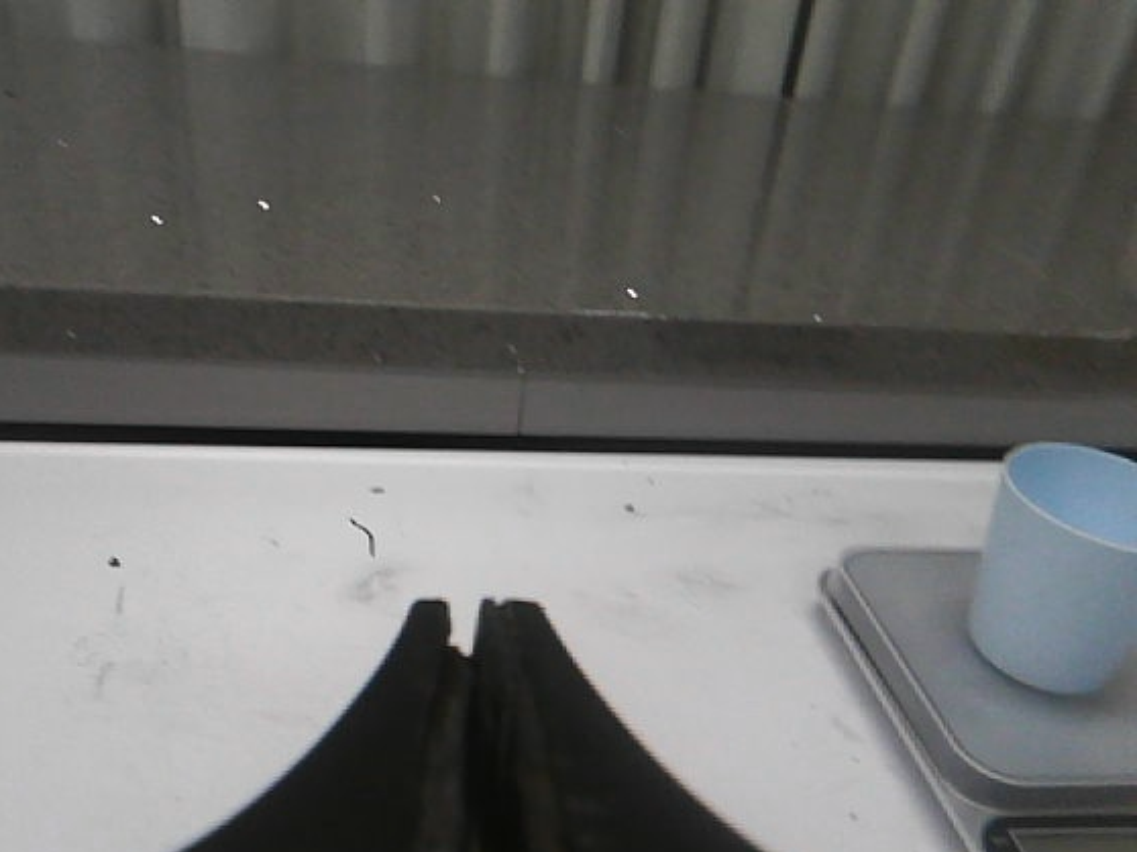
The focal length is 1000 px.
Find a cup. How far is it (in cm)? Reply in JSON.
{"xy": [1054, 565], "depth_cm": 38.8}
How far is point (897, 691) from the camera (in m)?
0.431
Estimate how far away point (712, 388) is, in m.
0.622
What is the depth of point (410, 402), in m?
0.608
